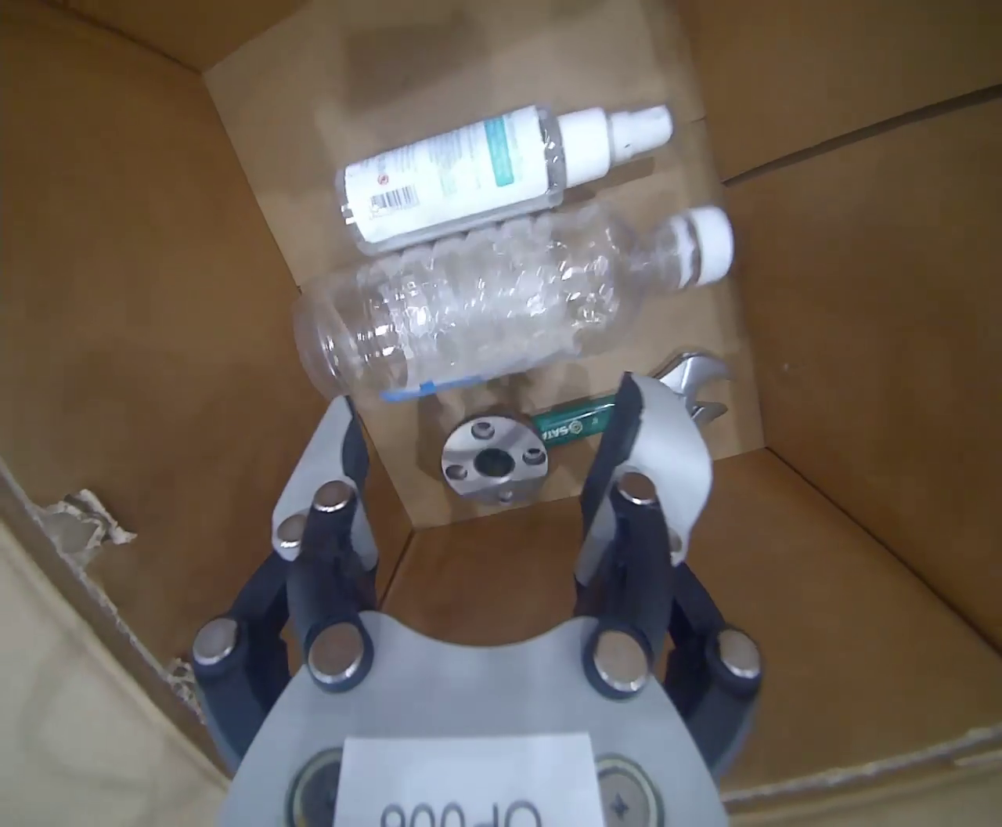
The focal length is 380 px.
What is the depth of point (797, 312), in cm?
14.3
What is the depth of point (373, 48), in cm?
16.6
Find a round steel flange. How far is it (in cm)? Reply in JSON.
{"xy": [493, 463], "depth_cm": 19.9}
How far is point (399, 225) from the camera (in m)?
0.158
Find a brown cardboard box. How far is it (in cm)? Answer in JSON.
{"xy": [118, 272], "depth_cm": 12.1}
